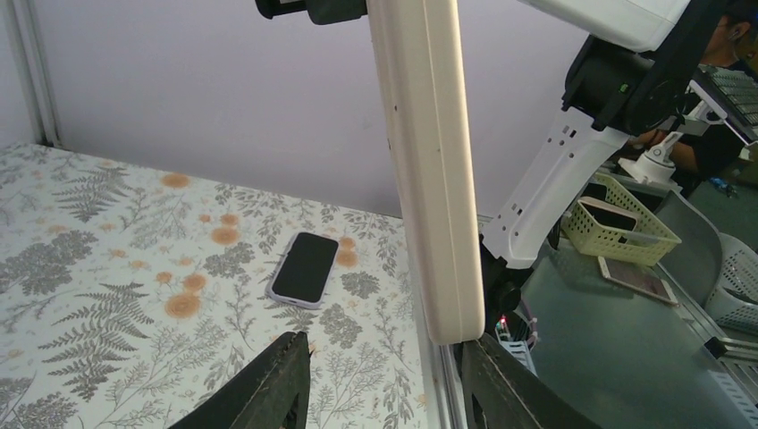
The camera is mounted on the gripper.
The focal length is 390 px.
The span of the phone at (296, 286) from edge to edge is 7.4 centimetres.
The yellow basket lies at roughly 82.9 centimetres from the camera.
The direct distance between the yellow basket at (640, 246) and the frosted beige case at (414, 29) works out to 95.4 centimetres.
From the lens, the frosted beige case is about 6.0 centimetres away.
